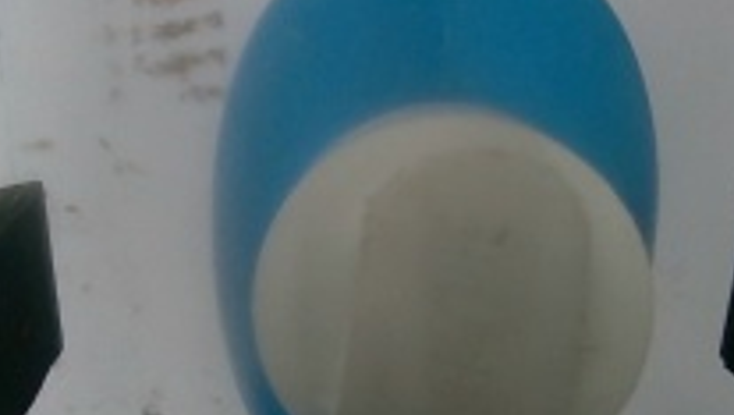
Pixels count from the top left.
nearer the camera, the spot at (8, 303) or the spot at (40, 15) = the spot at (8, 303)
